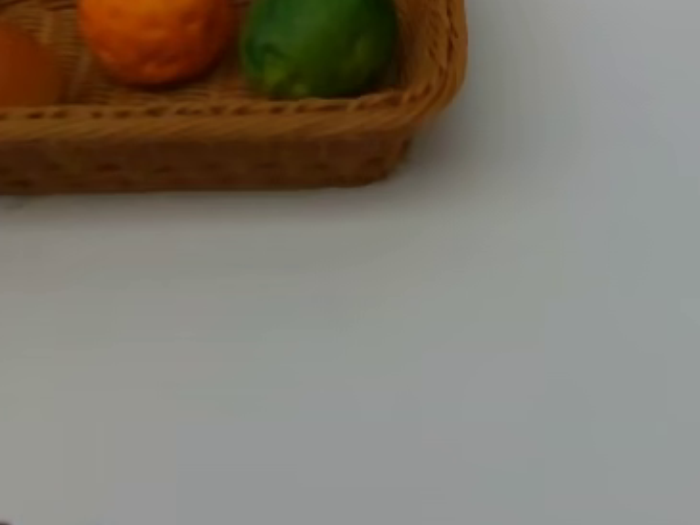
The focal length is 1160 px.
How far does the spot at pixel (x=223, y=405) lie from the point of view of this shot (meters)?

roughly 0.465 meters

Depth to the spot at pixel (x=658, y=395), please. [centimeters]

roughly 44.8 centimeters

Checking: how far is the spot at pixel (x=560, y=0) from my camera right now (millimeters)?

roughly 627 millimeters

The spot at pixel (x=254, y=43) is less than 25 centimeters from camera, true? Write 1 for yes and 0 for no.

0

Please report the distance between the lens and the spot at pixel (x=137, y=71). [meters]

roughly 0.571 meters

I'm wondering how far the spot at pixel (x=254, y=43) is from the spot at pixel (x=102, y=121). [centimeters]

roughly 8.5 centimeters

